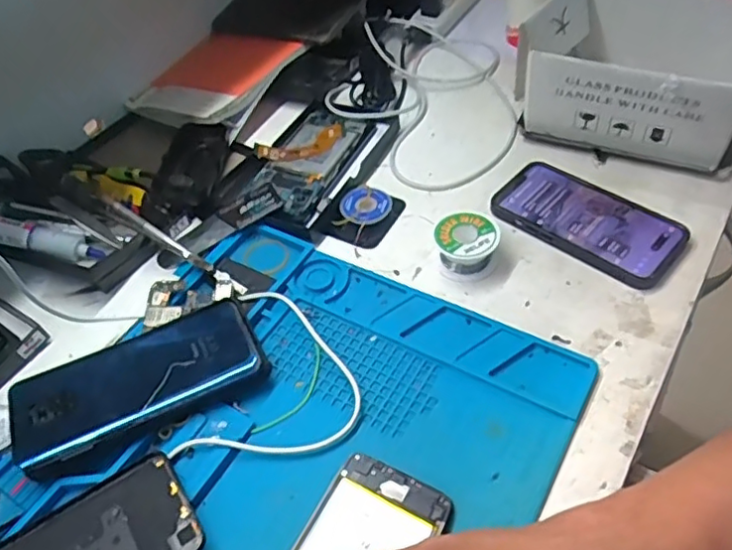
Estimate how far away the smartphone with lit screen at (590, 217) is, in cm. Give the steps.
Opposite edges: (508, 182), (672, 263)
Actual size ≈ 15.2 cm
Size in the image = √((672 − 508)² + (263 − 182)²) = 183 px
Focal length ≈ 610 px
Depth = focal length × actual size / size in the image = 610 × 15.2 / 183 = 50.7 cm
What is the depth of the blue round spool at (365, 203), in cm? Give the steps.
Opposite edges: (339, 205), (392, 205)
Actual size ≈ 4.7 cm
Size in the image = 392 − 339 = 53 px
Depth = focal length × actual size / size in the image = 610 × 4.7 / 53 = 54.1 cm
